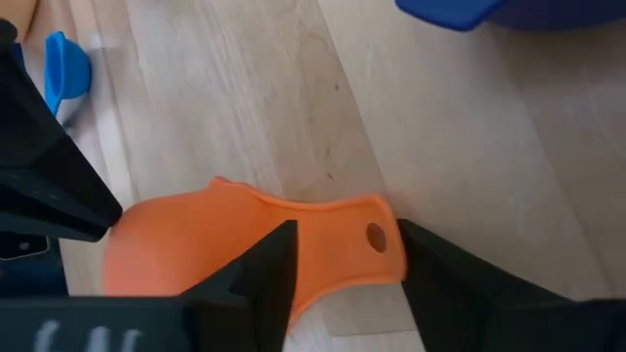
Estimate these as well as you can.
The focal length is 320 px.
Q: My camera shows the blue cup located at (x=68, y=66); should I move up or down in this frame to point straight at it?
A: Up.
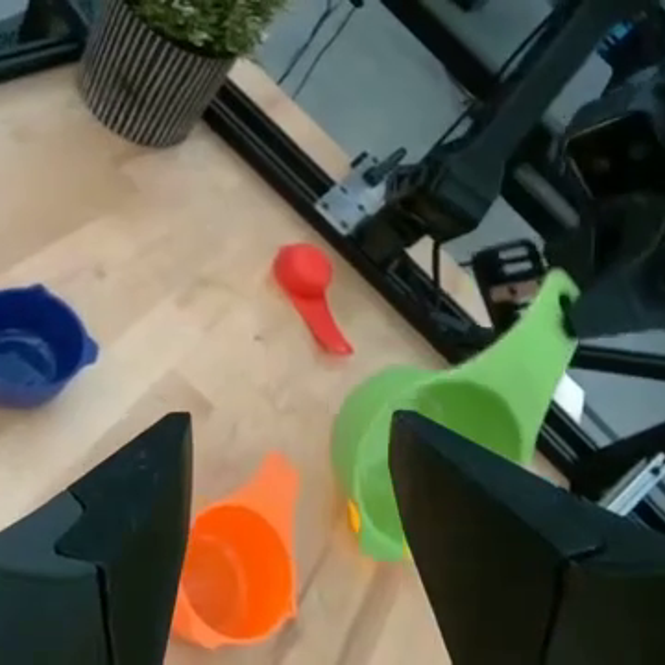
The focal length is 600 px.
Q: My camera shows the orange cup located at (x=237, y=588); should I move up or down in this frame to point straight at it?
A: Down.
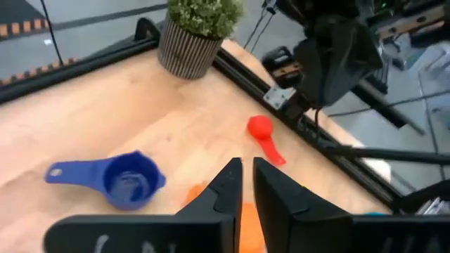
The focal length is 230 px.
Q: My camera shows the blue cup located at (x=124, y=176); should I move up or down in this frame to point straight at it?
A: Down.
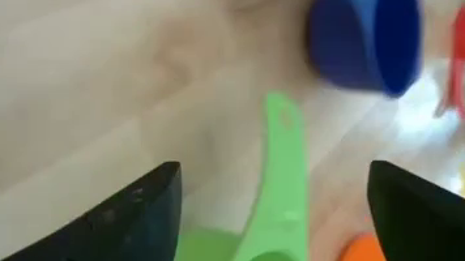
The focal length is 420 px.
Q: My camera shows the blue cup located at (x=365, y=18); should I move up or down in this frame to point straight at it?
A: Up.
